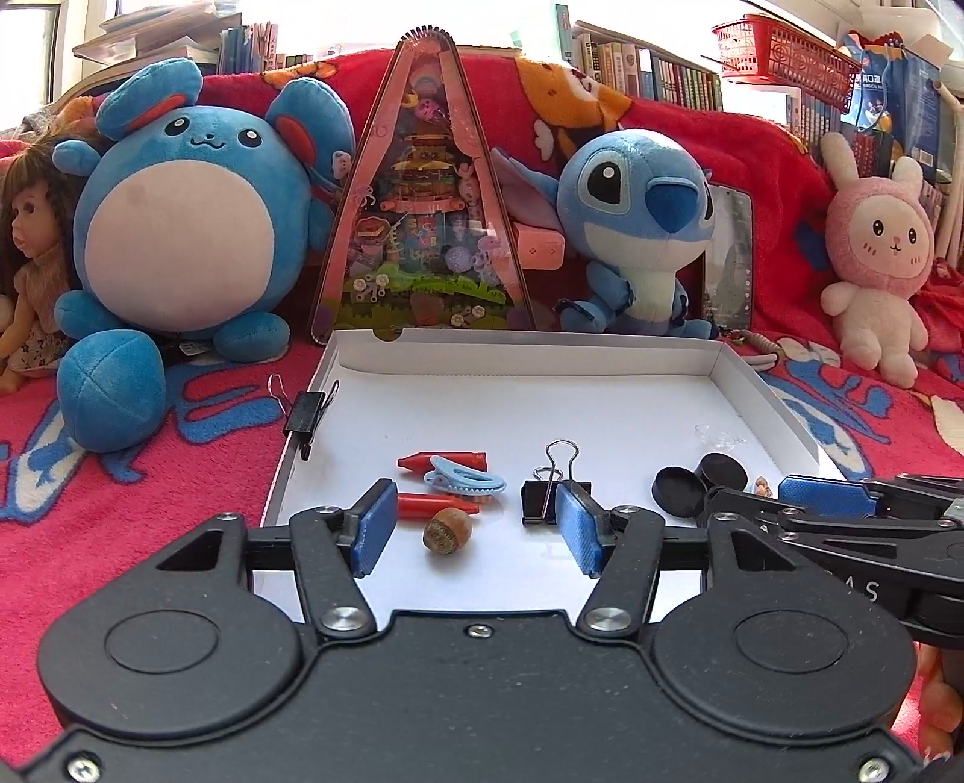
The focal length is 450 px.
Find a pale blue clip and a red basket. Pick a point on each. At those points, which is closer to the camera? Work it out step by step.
Pale blue clip: pixel (450, 477), depth ≈ 21.1 cm
Red basket: pixel (761, 50), depth ≈ 36.1 cm
Comparison: 21.1 < 36.1
Answer: pale blue clip
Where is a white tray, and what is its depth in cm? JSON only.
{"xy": [503, 395], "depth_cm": 29.6}
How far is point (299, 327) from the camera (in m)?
0.35
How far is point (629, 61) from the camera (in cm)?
39.5
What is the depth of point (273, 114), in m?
0.28
